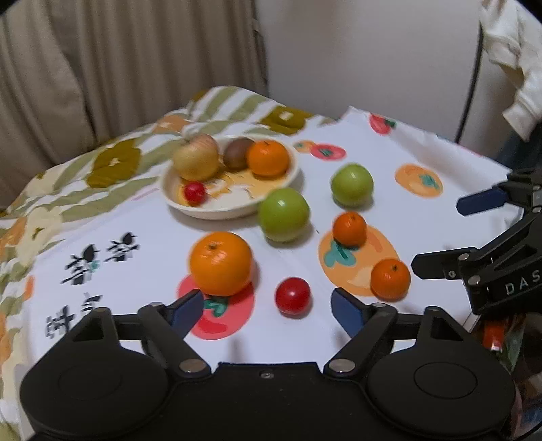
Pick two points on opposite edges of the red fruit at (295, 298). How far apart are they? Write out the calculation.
True span: about 3.2 cm
Endpoints: (274, 298), (312, 298)
Span in the image = 312 - 274 = 38 px
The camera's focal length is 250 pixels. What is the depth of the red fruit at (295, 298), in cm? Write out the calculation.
Distance = focal length * true span / span in the image = 250 * 3.2 / 38 = 21.1 cm
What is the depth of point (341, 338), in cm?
19.4
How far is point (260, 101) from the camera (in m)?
1.007
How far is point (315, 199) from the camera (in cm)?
31.9
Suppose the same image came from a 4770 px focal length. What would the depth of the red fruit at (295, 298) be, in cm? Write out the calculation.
Distance = focal length * true span / span in the image = 4770 * 3.2 / 38 = 401.7 cm
